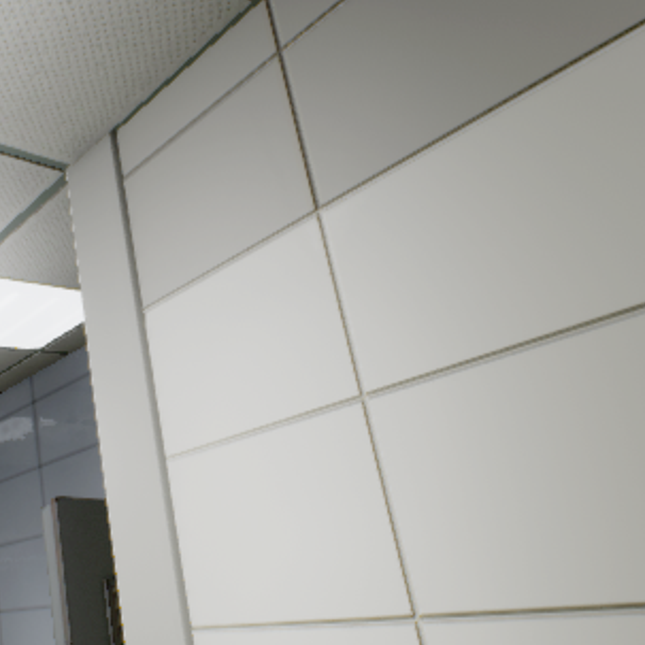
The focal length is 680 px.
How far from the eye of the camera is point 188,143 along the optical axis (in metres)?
2.15

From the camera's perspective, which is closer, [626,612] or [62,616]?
[626,612]

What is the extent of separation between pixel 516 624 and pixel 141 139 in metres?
1.81

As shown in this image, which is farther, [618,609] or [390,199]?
[390,199]

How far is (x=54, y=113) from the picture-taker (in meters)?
2.18

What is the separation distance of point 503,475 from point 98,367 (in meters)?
1.39

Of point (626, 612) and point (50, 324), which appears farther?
point (50, 324)

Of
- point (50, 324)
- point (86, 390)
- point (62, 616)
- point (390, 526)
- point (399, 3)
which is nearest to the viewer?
point (390, 526)

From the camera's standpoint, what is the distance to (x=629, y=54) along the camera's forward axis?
1428mm

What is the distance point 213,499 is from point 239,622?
34 cm

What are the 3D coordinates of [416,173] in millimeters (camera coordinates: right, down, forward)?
(196, -339, 1659)

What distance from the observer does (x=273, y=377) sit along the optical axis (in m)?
1.84

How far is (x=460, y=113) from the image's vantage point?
1.61m

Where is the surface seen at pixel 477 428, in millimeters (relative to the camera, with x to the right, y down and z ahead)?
(305, 225, 1506)

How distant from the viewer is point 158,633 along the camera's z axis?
1947 mm

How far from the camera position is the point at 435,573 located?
1.52 meters

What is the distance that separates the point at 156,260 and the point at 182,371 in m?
0.39

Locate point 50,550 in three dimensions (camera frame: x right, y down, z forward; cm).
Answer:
(-92, 77, 213)

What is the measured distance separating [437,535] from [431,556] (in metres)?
0.05

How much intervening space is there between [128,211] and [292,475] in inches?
43.9

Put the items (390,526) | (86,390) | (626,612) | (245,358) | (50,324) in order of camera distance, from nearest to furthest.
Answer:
1. (626,612)
2. (390,526)
3. (245,358)
4. (50,324)
5. (86,390)

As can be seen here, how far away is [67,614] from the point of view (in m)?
2.03

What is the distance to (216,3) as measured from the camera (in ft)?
6.40
